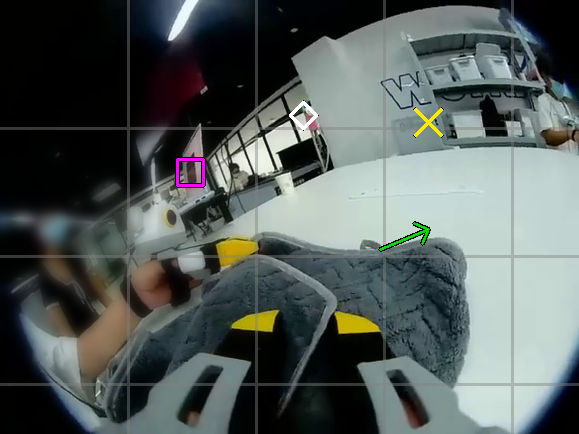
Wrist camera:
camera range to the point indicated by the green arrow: 199 millimeters.
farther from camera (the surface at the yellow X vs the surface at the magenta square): The surface at the yellow X.
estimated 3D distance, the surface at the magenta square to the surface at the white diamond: 3390 millimeters.
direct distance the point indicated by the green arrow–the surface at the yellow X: 1718 millimeters.
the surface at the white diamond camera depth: 3351 millimeters.
